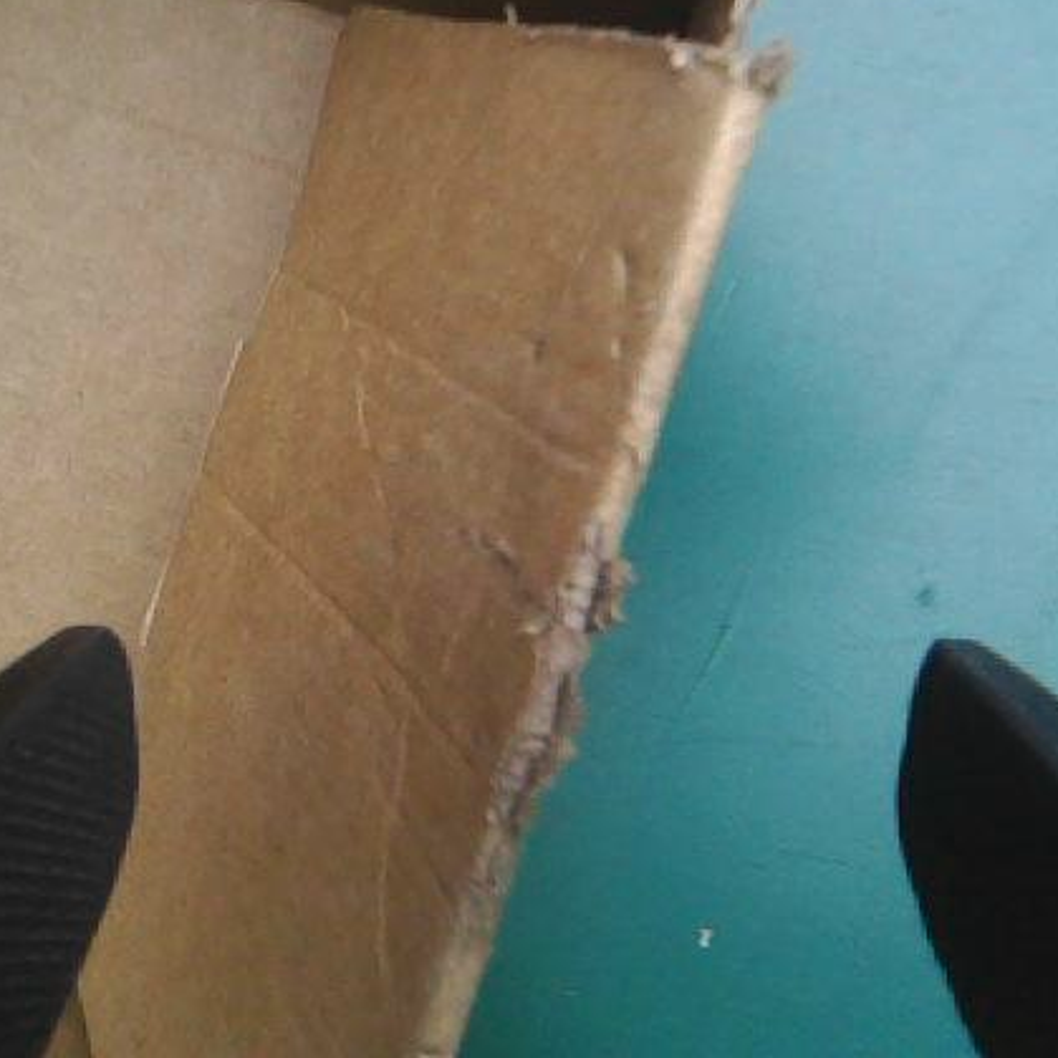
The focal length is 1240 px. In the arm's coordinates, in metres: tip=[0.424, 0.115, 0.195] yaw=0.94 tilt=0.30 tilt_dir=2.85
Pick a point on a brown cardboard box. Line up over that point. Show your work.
Brown cardboard box: pixel (160, 299)
Spot straight below the gripper: (526, 699)
Error right in the picture ≈ -0.081 m
Error up in the picture ≈ 0.039 m
Picture right, in the arm's axes = (cos(yaw), sin(yaw)) = (cos(0.94), sin(0.94)) = (0.590, 0.808)
Picture up, in the arm's axes = (-sin(yaw), cos(yaw)) = (-0.808, 0.590)
Move = error right × picture right + error up × picture up = -0.081 × (0.590, 0.808) + 0.039 × (-0.808, 0.590) = (-0.079, -0.042) m
Target = tip + move = (0.424, 0.115) + (-0.079, -0.042) = (0.345, 0.073) m
Distance to move = √((-0.079)² + (-0.042)²) = 0.089 m
Already lined up (within 0.02 m)? 0.089 ≥ 0.02, so no
